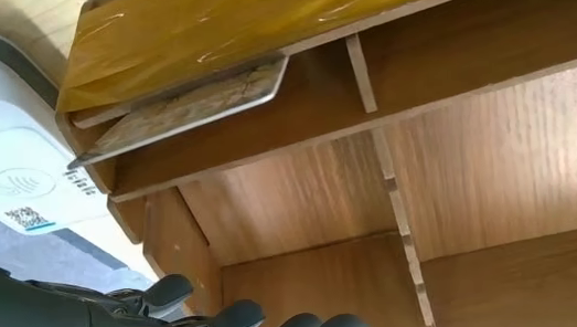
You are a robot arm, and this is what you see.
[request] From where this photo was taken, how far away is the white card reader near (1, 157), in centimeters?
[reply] 22
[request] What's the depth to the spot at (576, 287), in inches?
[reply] 8
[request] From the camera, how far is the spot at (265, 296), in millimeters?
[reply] 230
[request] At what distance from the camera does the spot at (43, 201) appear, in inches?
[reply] 10
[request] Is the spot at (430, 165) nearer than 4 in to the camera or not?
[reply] no
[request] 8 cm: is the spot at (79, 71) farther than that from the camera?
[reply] yes
